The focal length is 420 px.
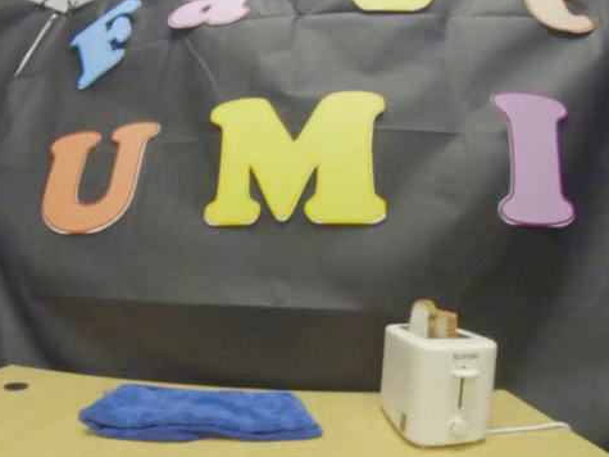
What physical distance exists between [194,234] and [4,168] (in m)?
0.564

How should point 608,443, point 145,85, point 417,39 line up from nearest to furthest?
point 608,443, point 417,39, point 145,85

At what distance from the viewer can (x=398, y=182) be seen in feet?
2.435

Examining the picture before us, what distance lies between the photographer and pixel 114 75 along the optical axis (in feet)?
3.167

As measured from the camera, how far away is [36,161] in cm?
89.3

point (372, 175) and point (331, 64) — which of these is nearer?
point (372, 175)

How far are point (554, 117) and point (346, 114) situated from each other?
39.6cm

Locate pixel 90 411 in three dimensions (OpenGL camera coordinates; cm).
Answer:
(-29.3, -25.5, -46.3)

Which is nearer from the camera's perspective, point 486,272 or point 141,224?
point 486,272

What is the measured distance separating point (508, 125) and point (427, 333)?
0.470 metres

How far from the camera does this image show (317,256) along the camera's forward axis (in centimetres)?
74.6

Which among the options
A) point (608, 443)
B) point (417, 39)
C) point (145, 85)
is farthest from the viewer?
point (145, 85)

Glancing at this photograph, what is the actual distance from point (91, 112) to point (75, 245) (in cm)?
39.4

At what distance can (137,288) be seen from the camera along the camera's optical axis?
786 millimetres

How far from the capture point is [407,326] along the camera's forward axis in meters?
0.665

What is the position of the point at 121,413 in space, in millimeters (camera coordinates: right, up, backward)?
(-254, -267, -482)

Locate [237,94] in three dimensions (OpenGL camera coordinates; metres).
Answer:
(-0.136, 0.331, -0.860)

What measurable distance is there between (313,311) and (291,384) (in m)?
0.163

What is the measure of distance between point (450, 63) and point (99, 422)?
0.940 metres

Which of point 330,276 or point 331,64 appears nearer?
point 330,276

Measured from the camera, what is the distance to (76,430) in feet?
1.489

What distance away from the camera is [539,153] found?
689 mm

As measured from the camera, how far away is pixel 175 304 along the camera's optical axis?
76.7 centimetres
